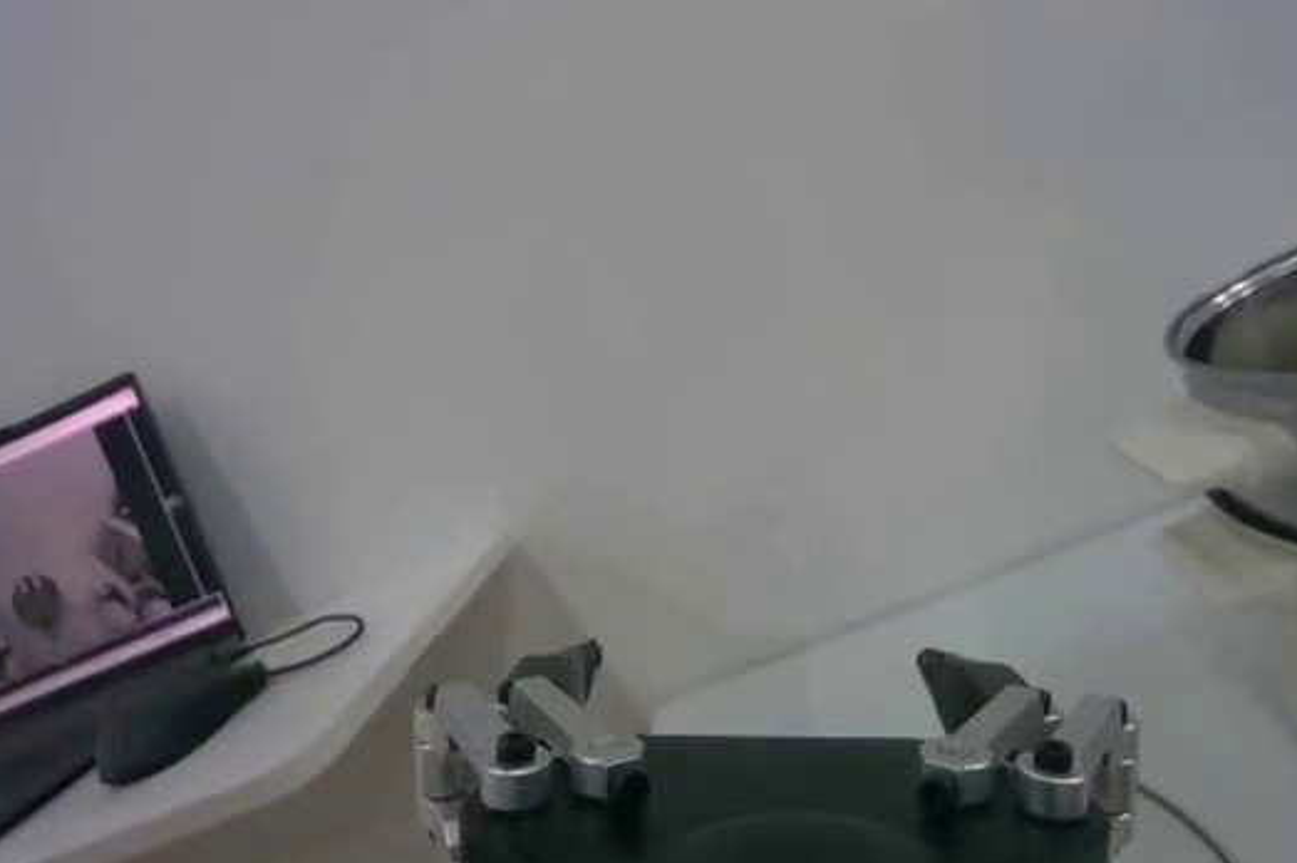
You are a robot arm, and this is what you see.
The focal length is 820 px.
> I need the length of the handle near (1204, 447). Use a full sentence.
The span of the handle near (1204, 447) along its longest direction is 7.4 centimeters.
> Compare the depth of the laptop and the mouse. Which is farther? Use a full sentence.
Between the mouse and the laptop, the one that lies farther from the camera is the laptop.
